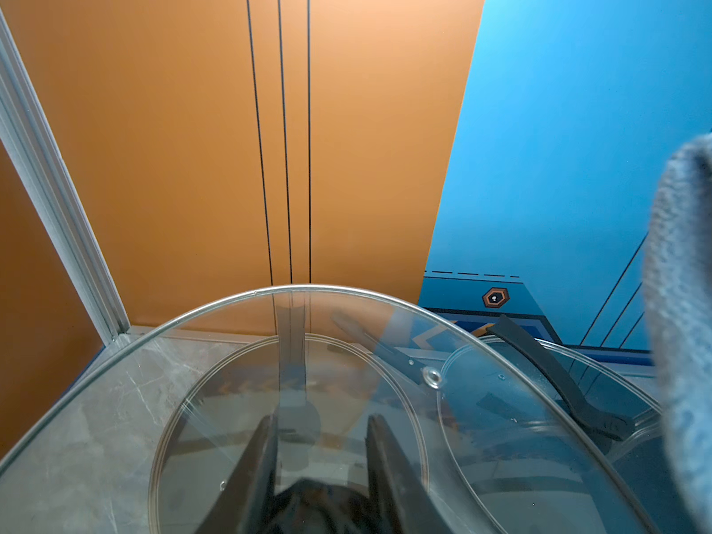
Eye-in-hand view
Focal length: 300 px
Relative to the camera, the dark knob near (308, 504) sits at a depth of 0.08 m.
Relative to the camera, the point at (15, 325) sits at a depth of 0.40 m.
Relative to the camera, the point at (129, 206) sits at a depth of 0.47 m.
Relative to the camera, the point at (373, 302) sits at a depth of 0.18 m.
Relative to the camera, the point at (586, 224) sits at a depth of 0.51 m.
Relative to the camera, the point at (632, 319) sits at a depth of 0.61 m.
